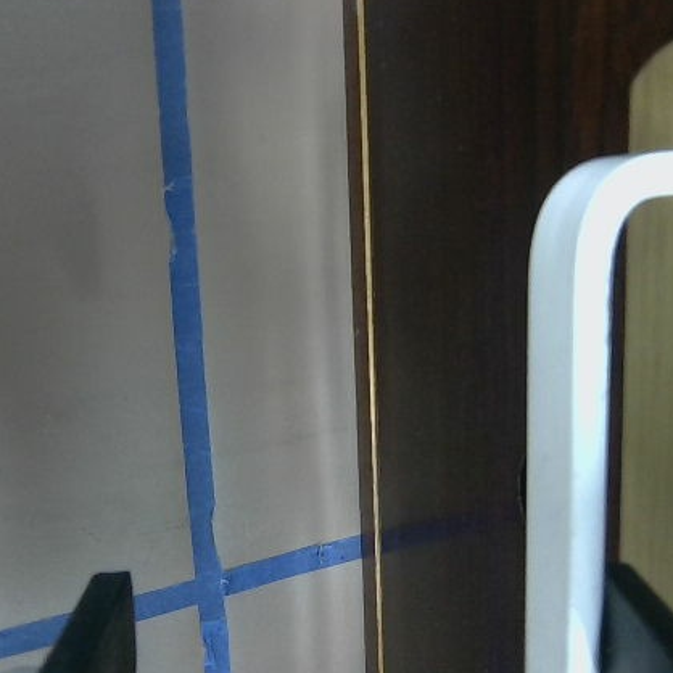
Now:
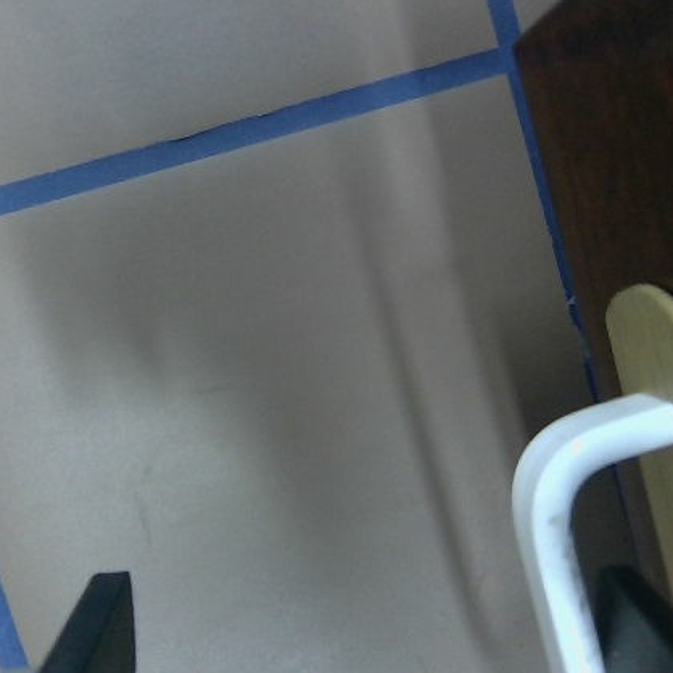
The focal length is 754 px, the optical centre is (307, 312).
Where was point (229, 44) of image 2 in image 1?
out of view
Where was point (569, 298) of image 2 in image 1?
[168, 185]
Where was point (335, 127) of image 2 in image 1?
out of view
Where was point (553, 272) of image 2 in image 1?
[154, 150]
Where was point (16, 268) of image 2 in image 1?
out of view
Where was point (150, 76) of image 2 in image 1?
out of view
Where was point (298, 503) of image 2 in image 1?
out of view
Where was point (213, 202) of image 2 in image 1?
out of view
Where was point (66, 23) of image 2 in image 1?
out of view
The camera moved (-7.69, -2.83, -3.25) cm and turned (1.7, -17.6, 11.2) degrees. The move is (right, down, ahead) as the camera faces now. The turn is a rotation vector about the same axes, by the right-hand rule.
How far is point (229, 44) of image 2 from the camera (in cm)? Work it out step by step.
In image 1: out of view, so can't triangulate
Depth ≈ 26.7 cm
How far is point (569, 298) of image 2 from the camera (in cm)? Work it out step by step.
In image 1: (168, 185)
Lens distortion: small
Without the rotation = (168, 185) rotated by (-1.7, 17.6, -11.2) degrees = (381, 216)
Shift in x = 381 - 569 = -188 px
Pixels from centre = 381 - 307 = 74 px
Depth = (focal length × move right - pixels from centre × move ahead) / shift = (754 × (-7.69) - 74 × (-3.25)) / (-188) = (-5798.26 - (-240.5)) / (-188) = -5557.76 / (-188) = 29.6 cm
